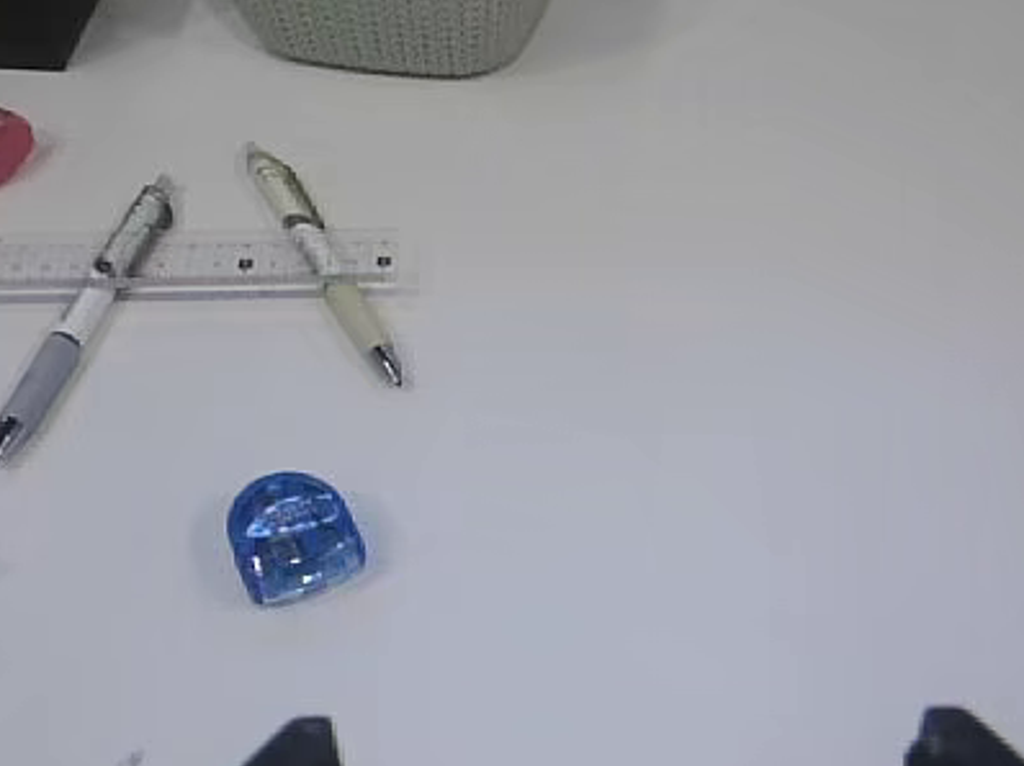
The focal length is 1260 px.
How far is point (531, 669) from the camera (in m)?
0.375
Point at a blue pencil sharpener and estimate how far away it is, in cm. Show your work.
Position in the image: (297, 543)
Endpoints: (235, 555), (348, 513)
Apparent size = sqrt((348 - 235)**2 + (555 - 513)**2) = 121 px
Physical size ~ 3.5 cm
Depth = focal length * physical size / apparent size = 1260 * 3.5 / 121 = 36.4 cm
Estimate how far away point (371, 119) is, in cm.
53.8
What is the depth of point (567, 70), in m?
0.567
